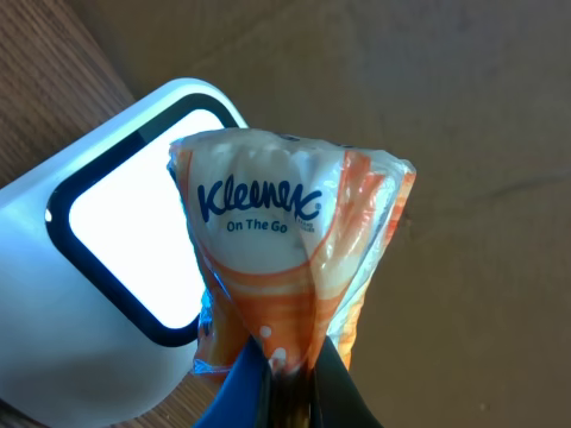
> How far is the spot at pixel 537,209 from me, looking through this camera?
Approx. 219 millimetres.
> Guess how far the spot at pixel 69,222 is from the lens.
Approx. 118 millimetres.
> Tell me the distance between the camera and the spot at pixel 25,33.
Approx. 197 millimetres.
